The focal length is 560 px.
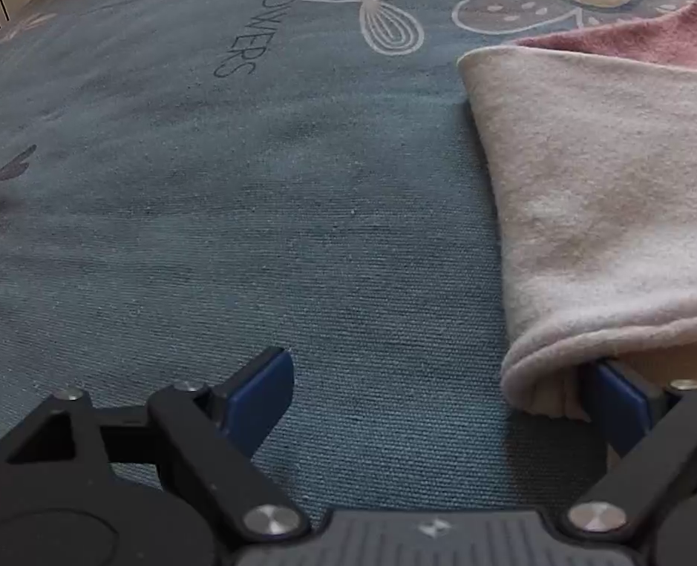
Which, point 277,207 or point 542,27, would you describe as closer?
point 277,207

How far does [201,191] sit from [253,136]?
0.039 meters

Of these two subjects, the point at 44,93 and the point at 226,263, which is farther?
the point at 44,93

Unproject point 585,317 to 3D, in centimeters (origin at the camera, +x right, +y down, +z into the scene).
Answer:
(6.1, 1.0, 13.5)

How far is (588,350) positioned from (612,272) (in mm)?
35

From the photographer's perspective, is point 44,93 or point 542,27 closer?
point 542,27

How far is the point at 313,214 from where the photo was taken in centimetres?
22.0

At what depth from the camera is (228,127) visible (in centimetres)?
27.3

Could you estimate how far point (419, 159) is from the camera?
0.222m

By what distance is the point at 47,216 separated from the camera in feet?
0.908

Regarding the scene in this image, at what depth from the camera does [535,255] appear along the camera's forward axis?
0.165m

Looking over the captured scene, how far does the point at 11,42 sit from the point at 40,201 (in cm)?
40.8

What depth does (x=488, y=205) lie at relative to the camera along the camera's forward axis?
0.199m

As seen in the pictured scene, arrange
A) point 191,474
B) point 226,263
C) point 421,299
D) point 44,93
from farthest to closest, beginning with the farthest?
point 44,93
point 226,263
point 421,299
point 191,474

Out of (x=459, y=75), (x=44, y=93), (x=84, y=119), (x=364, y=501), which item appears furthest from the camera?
(x=44, y=93)

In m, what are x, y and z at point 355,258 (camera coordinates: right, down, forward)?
(0.002, -0.009, 0.201)

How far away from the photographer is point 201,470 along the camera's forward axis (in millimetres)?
78

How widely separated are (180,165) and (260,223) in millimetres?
72

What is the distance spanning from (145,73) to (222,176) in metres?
0.154

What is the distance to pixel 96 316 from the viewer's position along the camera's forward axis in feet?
0.723

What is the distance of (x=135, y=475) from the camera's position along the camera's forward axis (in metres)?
0.165

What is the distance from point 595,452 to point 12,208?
0.331m

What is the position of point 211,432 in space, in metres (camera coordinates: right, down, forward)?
(-0.024, 0.025, 0.090)
